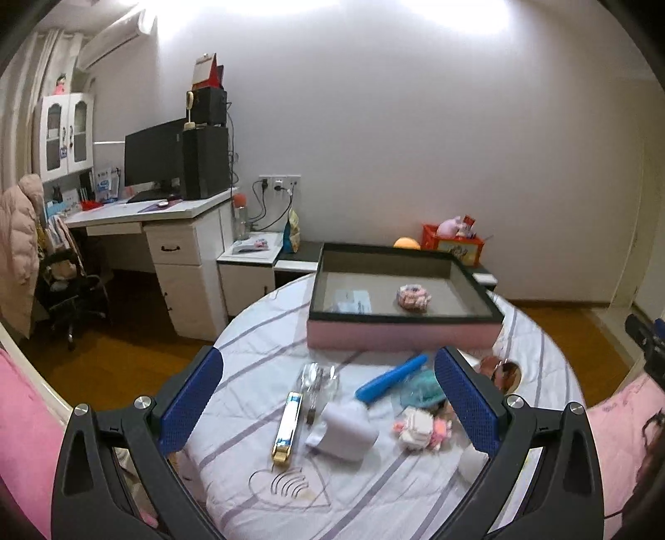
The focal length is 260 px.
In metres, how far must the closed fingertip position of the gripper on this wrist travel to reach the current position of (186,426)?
0.081

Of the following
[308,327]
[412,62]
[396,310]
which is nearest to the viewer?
[308,327]

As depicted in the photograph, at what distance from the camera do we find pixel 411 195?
135.9 centimetres

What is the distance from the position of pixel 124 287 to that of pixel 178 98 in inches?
60.92

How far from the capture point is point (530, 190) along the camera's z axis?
123.9 cm

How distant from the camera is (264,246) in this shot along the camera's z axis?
4.203 ft

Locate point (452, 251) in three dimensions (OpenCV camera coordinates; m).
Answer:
(0.681, -0.118, 1.263)

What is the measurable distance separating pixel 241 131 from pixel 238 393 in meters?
1.424

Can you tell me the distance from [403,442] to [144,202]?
5.239 ft

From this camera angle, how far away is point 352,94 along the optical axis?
112.0 centimetres

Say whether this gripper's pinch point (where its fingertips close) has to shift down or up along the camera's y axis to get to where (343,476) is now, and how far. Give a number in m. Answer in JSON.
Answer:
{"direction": "down", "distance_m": 0.144}

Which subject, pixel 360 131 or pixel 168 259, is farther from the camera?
pixel 360 131

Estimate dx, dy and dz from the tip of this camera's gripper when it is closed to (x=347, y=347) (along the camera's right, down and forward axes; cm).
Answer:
(2.7, 6.1, 19.5)

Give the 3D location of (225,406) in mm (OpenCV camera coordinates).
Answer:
(-108, 143, 233)

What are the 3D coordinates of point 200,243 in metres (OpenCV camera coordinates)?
(-0.554, -0.133, 1.023)

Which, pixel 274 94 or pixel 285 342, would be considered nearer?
pixel 285 342

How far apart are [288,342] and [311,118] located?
1268 millimetres

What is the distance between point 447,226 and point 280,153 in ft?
3.293

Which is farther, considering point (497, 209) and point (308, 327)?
point (497, 209)

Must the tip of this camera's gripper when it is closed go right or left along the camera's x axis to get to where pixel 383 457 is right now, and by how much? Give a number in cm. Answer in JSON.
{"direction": "right", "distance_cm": 5.4}

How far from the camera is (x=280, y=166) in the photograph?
1334mm

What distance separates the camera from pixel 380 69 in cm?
103.5

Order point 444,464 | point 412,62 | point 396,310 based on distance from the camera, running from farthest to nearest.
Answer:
point 412,62, point 396,310, point 444,464

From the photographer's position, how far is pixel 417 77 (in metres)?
1.035

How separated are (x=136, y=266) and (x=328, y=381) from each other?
87.99 inches

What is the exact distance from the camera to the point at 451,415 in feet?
0.705

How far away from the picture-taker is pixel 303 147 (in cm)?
127.8
